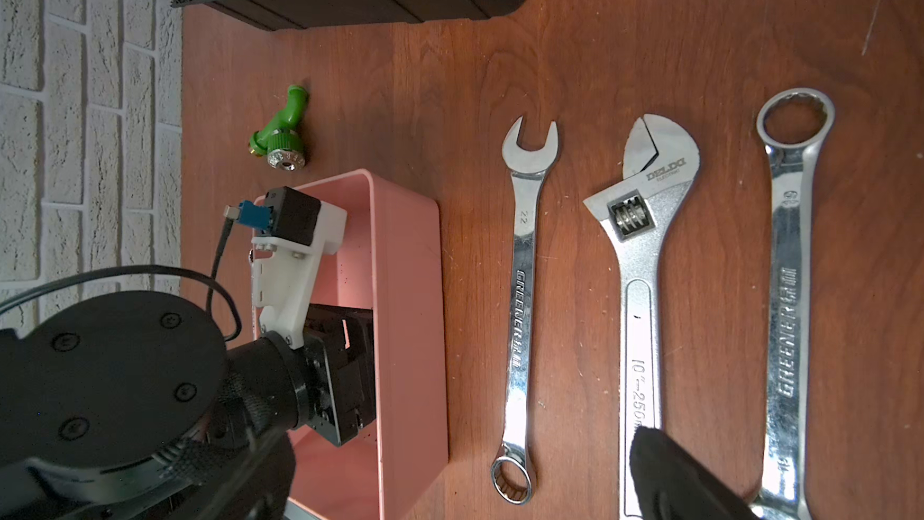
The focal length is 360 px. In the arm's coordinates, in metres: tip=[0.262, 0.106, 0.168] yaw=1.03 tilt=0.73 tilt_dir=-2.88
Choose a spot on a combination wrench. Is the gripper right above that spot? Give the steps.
Combination wrench: at (519, 311)
Spot straight below the gripper: (604, 342)
Error right in the picture ≈ -0.058 m
Error up in the picture ≈ 0.014 m
Picture right, in the arm's axes = (cos(yaw), sin(yaw)) = (cos(1.03), sin(1.03)) = (0.515, 0.857)
Picture up, in the arm's axes = (-sin(yaw), cos(yaw)) = (-0.857, 0.515)
Move = error right * picture right + error up * picture up = -0.058 * (0.515, 0.857) + 0.014 * (-0.857, 0.515) = (-0.042, -0.042) m
Goal = tip + move = (0.262, 0.106) + (-0.042, -0.042) = (0.220, 0.064) m
Length of the move = sqrt((-0.042)^2 + (-0.042)^2) = 0.059 m
Lined up (within 0.02 m)? 0.059 >= 0.02, so no
